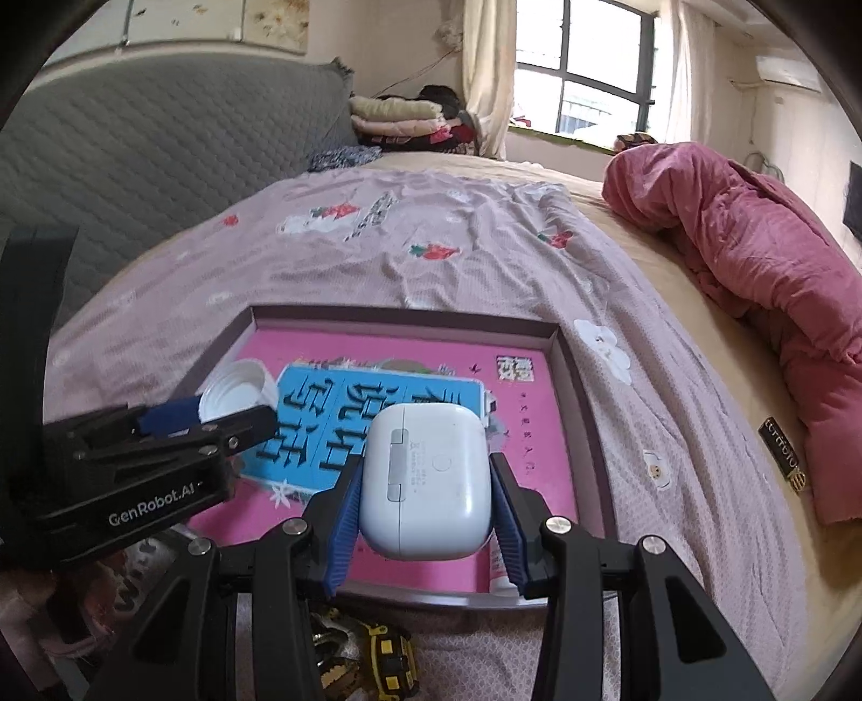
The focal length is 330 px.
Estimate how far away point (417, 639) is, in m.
0.133
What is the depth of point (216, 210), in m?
0.699
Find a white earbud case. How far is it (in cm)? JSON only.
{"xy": [424, 480], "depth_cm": 10.0}
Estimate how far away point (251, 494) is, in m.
0.181
